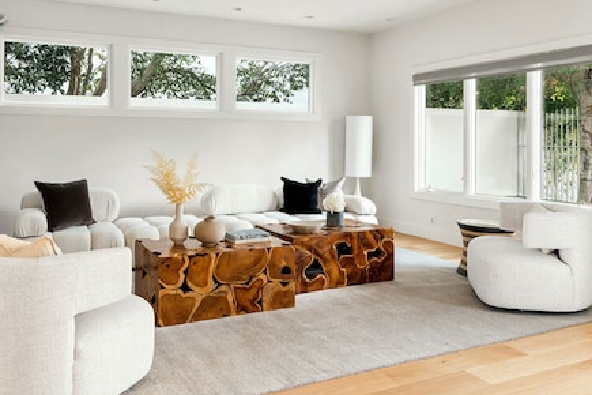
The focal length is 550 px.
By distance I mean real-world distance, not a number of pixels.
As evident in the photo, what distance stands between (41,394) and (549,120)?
508 cm

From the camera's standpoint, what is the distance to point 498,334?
350cm

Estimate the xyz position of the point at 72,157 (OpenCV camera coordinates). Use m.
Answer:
(-2.43, -0.44, 5.77)

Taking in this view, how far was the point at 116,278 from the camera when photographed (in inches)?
94.5

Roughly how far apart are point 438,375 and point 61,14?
5.11 m

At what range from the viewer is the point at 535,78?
18.3ft

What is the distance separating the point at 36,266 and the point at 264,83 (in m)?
5.14

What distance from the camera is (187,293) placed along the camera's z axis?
11.8ft

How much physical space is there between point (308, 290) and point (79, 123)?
320 centimetres

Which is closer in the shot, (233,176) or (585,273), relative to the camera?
(585,273)

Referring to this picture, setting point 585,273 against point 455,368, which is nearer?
point 455,368

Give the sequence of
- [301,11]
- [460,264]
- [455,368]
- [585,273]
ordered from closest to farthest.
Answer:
[455,368], [585,273], [460,264], [301,11]

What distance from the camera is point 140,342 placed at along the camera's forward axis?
8.26 feet

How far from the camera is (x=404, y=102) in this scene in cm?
708

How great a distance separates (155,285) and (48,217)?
1.78 metres

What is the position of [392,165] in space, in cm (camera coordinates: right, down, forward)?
(127, -43, 737)

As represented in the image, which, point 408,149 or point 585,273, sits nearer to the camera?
point 585,273

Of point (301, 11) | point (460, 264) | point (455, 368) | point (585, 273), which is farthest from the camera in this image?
point (301, 11)

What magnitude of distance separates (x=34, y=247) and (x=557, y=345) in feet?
9.56

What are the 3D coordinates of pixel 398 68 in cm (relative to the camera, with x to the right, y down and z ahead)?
(132, -167, 715)

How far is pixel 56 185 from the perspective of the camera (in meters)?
4.89

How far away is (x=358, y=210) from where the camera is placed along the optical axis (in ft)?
19.2

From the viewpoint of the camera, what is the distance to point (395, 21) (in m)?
6.78
